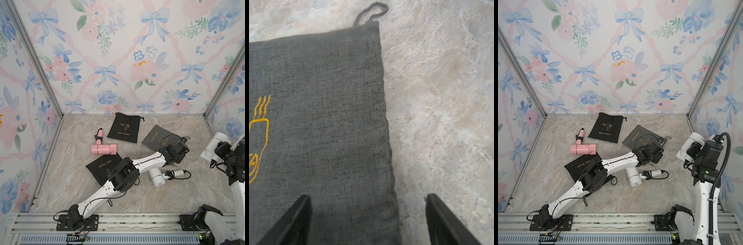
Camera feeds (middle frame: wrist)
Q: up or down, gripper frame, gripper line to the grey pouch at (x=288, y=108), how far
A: 21 mm up
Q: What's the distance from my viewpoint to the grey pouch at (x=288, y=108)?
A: 143 mm
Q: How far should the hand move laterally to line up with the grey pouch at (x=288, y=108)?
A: 69 mm to the left
